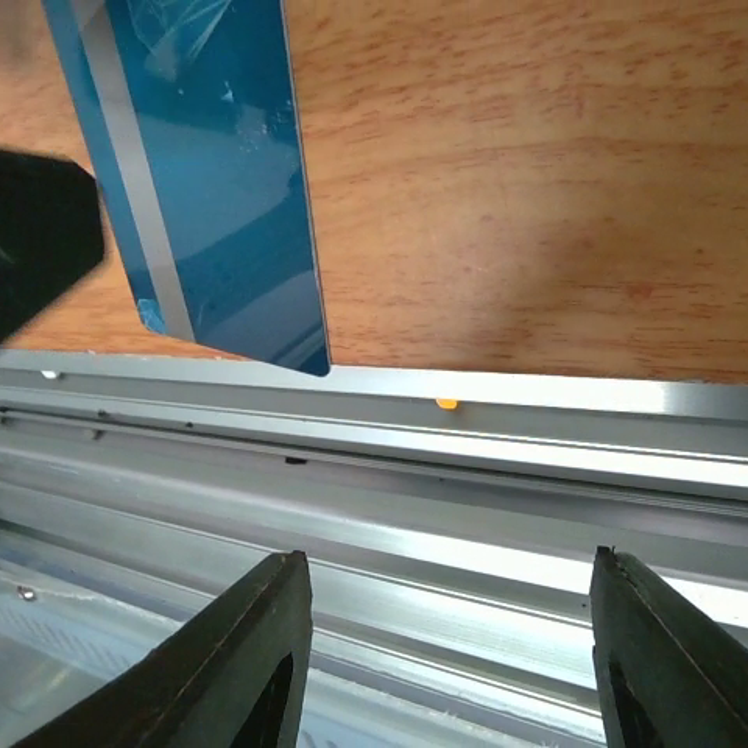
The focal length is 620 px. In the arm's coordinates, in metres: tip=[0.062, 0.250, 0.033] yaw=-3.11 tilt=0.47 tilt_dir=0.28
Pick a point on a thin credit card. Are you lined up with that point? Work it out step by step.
Thin credit card: pixel (179, 84)
Where the gripper would land: (550, 422)
Error right in the picture ≈ -0.067 m
Error up in the picture ≈ 0.065 m
Picture right, in the arm's axes = (cos(yaw), sin(yaw)) = (cos(-3.11), sin(-3.11)) = (-1.000, -0.032)
Picture up, in the arm's axes = (-sin(yaw), cos(yaw)) = (0.032, -1.000)
Move = error right × picture right + error up × picture up = -0.067 × (-1.000, -0.032) + 0.065 × (0.032, -1.000) = (0.069, -0.063) m
Target = tip + move = (0.062, 0.250) + (0.069, -0.063) = (0.131, 0.187) m
Length of the move = √(0.069² + (-0.063)²) = 0.093 m
Lined up (within 0.02 m)? 0.093 ≥ 0.02, so no
